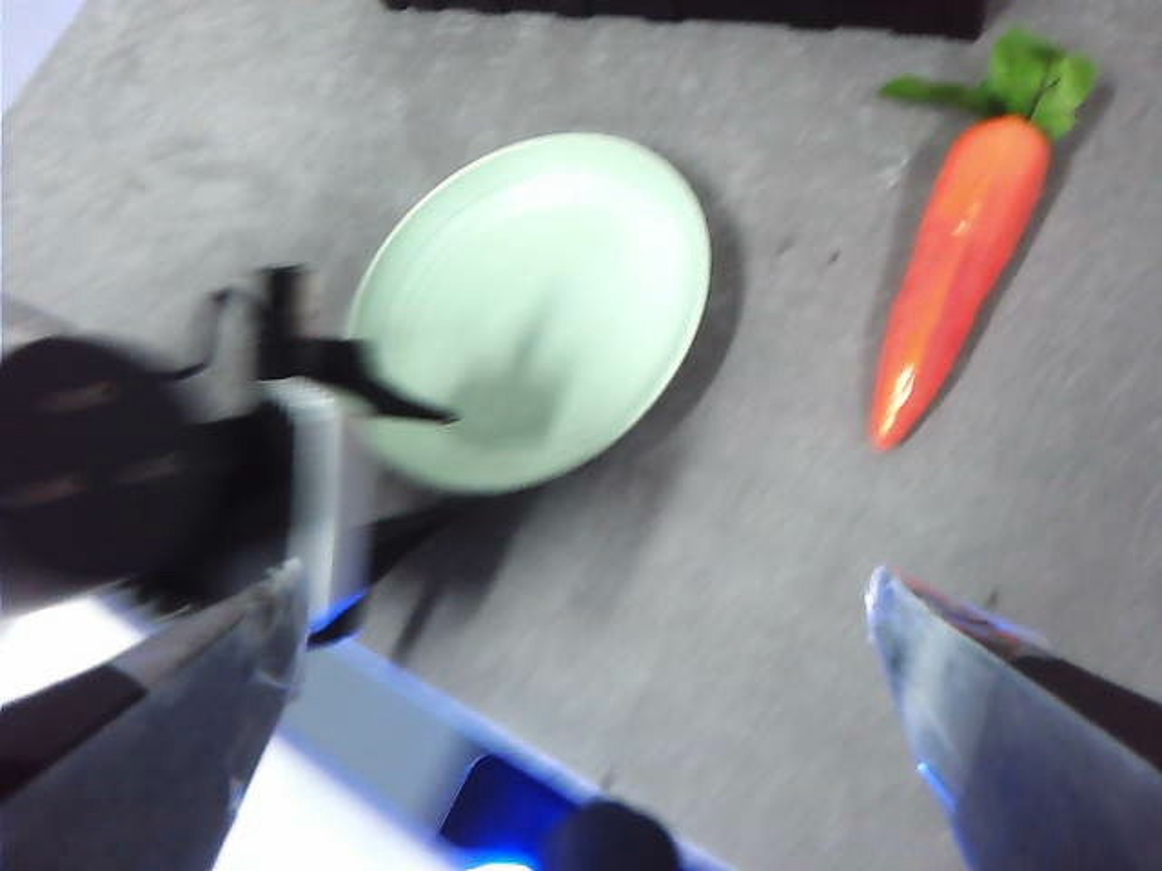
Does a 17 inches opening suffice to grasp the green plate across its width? yes
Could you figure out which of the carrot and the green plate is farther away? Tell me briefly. The green plate is further away.
